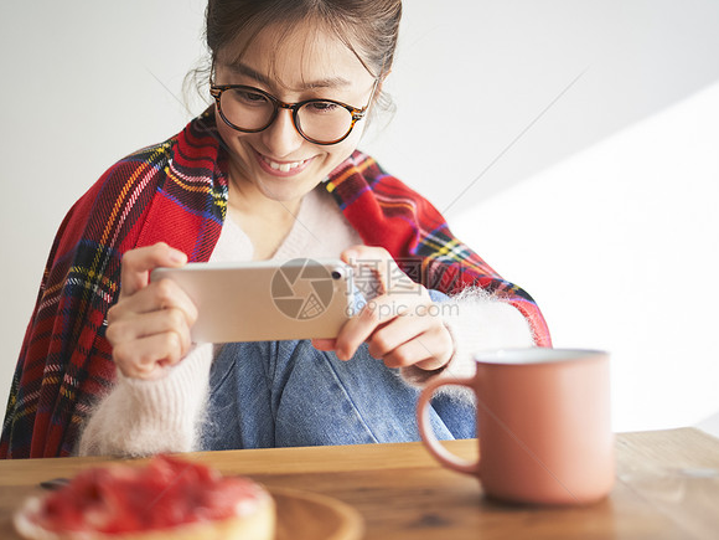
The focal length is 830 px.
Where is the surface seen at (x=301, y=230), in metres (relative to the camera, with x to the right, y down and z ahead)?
(-0.10, -0.07, 1.40)

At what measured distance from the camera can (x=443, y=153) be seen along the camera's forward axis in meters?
2.49

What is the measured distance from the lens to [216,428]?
3.50 feet

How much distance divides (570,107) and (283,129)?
155cm

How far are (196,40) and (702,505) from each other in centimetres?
207

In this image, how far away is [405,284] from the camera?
1.08 meters

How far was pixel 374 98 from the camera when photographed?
1.40m

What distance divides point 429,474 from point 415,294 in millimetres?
354

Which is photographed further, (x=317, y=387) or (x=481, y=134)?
(x=481, y=134)

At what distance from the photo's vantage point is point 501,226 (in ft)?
8.16

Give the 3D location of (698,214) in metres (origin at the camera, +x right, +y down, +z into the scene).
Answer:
(1.05, -0.17, 2.55)

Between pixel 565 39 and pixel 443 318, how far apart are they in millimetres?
1726

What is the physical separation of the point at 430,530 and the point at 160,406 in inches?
18.3

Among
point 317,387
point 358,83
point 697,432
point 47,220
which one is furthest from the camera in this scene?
point 47,220

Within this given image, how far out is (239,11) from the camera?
1.20 meters

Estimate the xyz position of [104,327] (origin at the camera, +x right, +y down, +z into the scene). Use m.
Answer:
(-0.36, 0.08, 1.16)

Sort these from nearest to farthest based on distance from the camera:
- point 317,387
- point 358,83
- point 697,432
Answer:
point 697,432
point 317,387
point 358,83

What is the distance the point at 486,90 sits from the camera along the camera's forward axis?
2483 millimetres

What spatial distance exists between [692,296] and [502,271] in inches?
24.1

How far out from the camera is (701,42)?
8.25 feet

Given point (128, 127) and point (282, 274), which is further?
point (128, 127)

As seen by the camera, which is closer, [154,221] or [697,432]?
[697,432]

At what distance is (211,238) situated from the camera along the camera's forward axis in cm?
129
